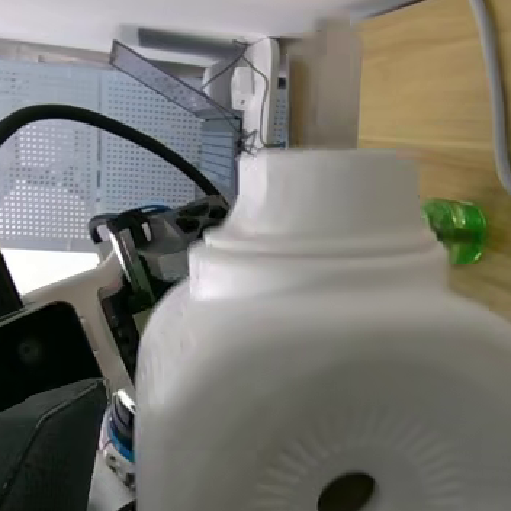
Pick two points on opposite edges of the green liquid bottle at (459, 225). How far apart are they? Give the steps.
Physical size ≈ 4.4 cm
Endpoints: (443, 198), (479, 258)
Apparent size = √((479 - 443)² + (258 - 198)²) = 70 px
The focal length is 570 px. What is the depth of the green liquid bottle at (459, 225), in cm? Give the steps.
Distance = focal length · physical size / apparent size = 570 · 4.4 / 70 = 35.8 cm
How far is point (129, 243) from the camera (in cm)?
22.1
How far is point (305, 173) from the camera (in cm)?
7.0
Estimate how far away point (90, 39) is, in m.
1.024
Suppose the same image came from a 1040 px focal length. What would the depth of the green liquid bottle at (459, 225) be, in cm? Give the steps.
Distance = focal length · physical size / apparent size = 1040 · 4.4 / 70 = 65.4 cm
